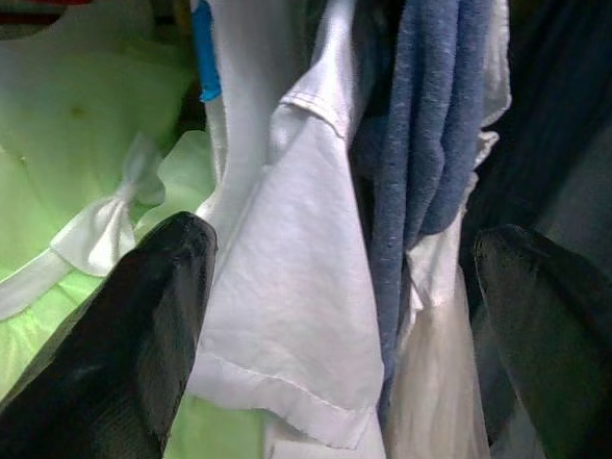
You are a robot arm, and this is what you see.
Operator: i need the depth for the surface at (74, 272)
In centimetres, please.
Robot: It's 32.9 centimetres away.
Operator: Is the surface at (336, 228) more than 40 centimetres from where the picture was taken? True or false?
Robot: false
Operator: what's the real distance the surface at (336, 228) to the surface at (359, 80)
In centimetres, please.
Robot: 7.1 centimetres
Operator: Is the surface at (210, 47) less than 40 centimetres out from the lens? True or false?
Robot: true
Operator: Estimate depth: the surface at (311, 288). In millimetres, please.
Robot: It's 187 millimetres away.
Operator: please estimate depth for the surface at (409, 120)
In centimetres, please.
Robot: Roughly 18.4 centimetres from the viewpoint.
